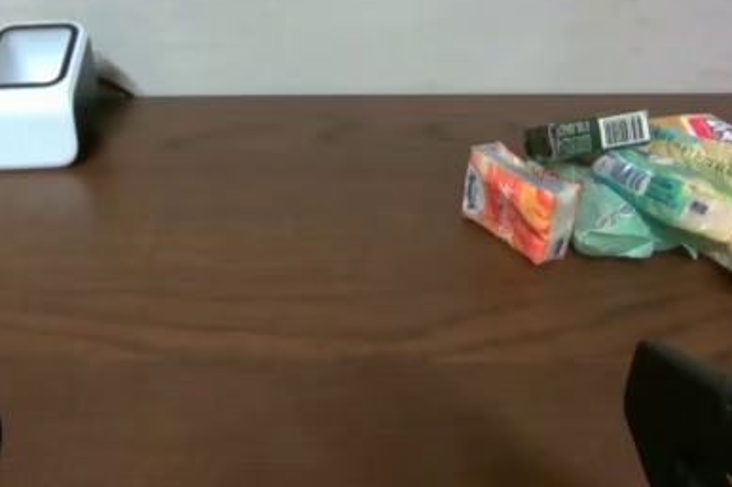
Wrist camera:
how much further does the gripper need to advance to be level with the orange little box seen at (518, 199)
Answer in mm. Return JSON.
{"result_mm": 262}
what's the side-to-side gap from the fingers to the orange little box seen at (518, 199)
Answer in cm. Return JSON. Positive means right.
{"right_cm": 13.2}
